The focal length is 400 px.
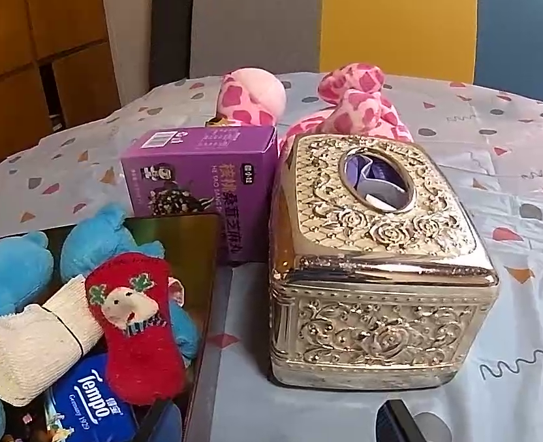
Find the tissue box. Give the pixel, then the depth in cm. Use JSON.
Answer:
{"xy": [378, 267], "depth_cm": 18.2}

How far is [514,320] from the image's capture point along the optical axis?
27.5 cm

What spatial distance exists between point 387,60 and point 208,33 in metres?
0.499

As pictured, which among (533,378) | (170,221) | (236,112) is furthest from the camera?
(236,112)

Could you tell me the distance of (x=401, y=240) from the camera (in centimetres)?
19.3

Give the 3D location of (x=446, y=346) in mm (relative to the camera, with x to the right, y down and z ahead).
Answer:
(100, 68, 204)

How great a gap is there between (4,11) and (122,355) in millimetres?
1259

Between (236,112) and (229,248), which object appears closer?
(229,248)

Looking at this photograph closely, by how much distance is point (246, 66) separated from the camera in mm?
1038

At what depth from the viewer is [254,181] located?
0.303 metres

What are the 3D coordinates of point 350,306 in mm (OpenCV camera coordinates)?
(38, 41, 189)

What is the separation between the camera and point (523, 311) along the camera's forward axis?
283mm

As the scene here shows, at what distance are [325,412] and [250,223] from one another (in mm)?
161

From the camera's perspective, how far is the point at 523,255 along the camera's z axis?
346 millimetres

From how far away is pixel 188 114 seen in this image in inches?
27.34

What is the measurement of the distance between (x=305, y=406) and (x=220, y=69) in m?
1.017

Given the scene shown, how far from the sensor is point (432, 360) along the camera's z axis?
0.208m
